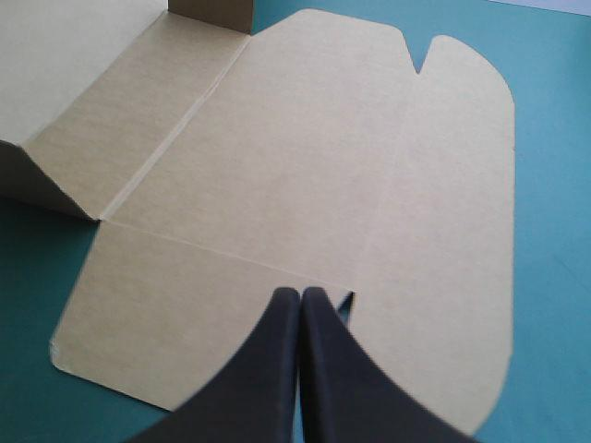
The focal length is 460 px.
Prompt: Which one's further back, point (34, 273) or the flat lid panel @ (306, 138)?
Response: the flat lid panel @ (306, 138)

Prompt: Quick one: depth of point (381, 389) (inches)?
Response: 2.9 inches.

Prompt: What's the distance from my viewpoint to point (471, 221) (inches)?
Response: Estimated at 13.6 inches.

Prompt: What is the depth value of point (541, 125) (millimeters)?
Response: Its depth is about 442 millimeters.

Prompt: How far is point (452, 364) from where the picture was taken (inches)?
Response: Estimated at 10.4 inches.

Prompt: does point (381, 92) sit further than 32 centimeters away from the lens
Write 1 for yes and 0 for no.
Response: 1

